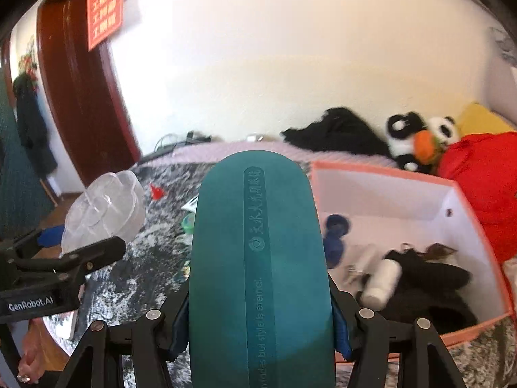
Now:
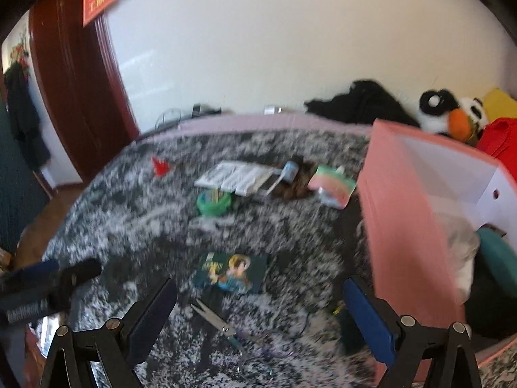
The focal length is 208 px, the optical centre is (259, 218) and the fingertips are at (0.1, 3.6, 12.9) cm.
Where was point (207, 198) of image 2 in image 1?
[189, 220]
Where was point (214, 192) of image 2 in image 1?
[194, 216]
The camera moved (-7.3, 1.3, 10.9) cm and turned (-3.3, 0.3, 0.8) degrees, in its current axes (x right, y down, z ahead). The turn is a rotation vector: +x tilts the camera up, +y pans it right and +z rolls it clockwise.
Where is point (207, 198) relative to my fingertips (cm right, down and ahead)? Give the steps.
Match in image 1: (189, 220)
Lens distortion: too large to triangulate
Depth by eye ~ 33.1 cm
Right of the camera ~ -8.4 cm
Down from the camera ~ -3.3 cm
Offset = (right, down, depth) - fingertips = (-8.4, -3.3, 33.1) - (0.1, 3.6, 12.9) = (-8.5, -6.9, 20.2) cm
Is that point where the fingertips would close? no
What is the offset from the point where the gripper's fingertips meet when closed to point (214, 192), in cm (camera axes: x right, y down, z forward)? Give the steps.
Match in image 1: (194, 216)
Lens distortion: too large to triangulate
Depth by eye ~ 33.9 cm
Right of the camera ~ -7.5 cm
Down from the camera ~ -4.3 cm
Offset = (right, down, depth) - fingertips = (-7.5, -4.3, 33.9) - (0.1, 3.6, 12.9) = (-7.6, -7.9, 21.0) cm
Is that point where the fingertips would close? no
